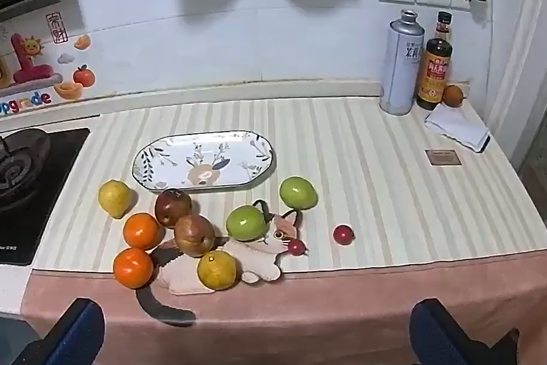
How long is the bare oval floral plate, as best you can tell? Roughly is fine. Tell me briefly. Roughly 286 millimetres.
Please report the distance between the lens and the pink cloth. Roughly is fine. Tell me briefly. Estimated at 518 millimetres.
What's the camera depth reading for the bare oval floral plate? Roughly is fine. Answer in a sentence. It's about 746 millimetres away.
